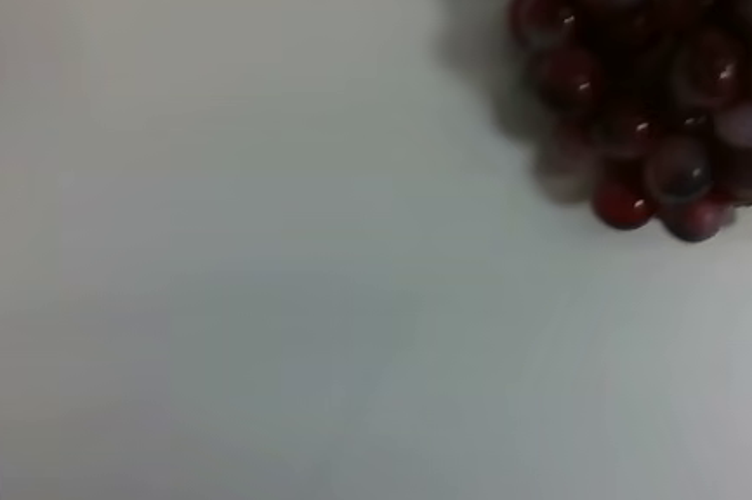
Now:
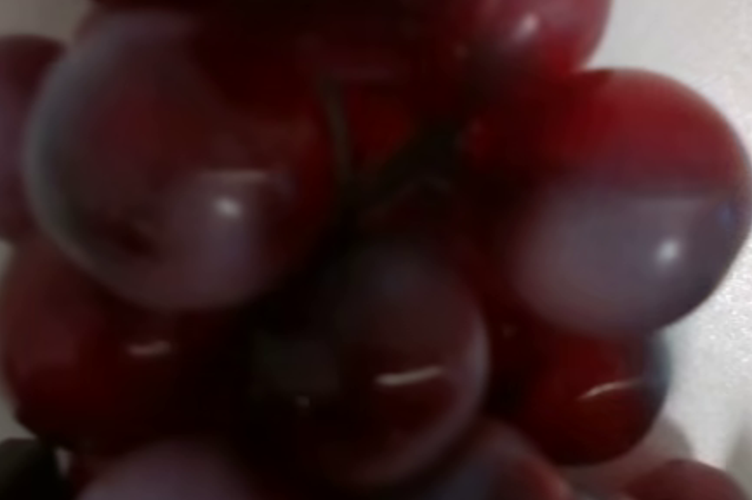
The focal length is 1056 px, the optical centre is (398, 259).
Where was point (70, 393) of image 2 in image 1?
out of view
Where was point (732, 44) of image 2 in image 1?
out of view
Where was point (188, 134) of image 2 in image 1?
out of view
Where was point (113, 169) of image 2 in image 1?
out of view
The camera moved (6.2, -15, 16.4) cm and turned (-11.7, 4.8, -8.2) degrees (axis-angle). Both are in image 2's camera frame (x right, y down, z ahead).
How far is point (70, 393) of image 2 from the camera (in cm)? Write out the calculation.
Match in image 1: out of view, so can't triangulate
Estimated depth ≈ 8.3 cm
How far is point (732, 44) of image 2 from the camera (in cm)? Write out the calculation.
Match in image 1: out of view, so can't triangulate
Estimated depth ≈ 12.0 cm
